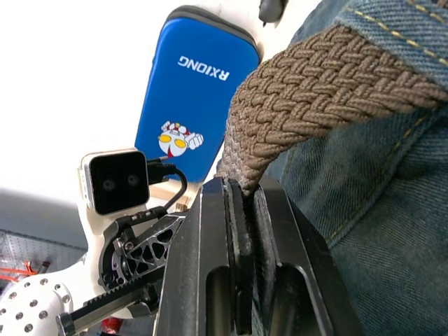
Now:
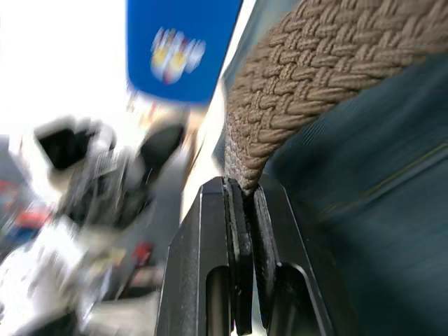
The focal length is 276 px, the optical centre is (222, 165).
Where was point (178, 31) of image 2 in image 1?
[181, 126]
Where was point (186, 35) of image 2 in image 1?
[187, 129]
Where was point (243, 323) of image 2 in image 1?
on the gripper
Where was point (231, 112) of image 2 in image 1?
on the gripper
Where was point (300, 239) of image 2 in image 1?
on the gripper
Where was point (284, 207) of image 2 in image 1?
on the gripper
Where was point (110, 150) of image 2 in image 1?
hidden
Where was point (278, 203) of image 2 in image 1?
on the gripper
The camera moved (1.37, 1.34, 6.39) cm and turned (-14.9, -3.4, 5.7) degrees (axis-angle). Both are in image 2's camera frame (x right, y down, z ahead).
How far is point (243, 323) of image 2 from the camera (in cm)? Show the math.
Same point in image 1: it moves with the camera, so can't triangulate
Estimated depth: about 6.7 cm
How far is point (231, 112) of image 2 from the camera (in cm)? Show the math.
Same point in image 1: it moves with the camera, so can't triangulate
Estimated depth: about 8.0 cm
